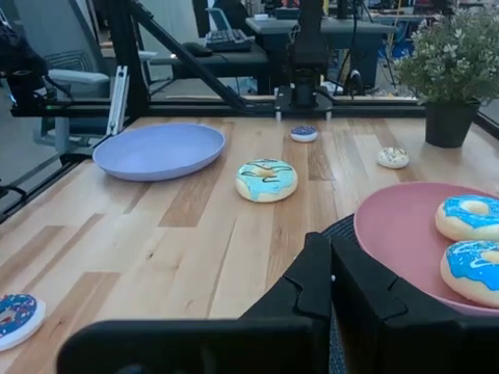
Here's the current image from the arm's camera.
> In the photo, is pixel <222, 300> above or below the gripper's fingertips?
below
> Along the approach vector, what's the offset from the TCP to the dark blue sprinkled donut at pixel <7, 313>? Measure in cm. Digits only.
10.7
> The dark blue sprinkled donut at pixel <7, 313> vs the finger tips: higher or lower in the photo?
lower
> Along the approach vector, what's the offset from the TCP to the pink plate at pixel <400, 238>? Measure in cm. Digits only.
21.0
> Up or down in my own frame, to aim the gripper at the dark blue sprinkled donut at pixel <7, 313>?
down
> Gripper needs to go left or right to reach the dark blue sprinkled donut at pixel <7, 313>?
left
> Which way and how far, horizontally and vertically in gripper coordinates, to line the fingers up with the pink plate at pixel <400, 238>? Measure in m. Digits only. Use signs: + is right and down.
0.095, 0.114
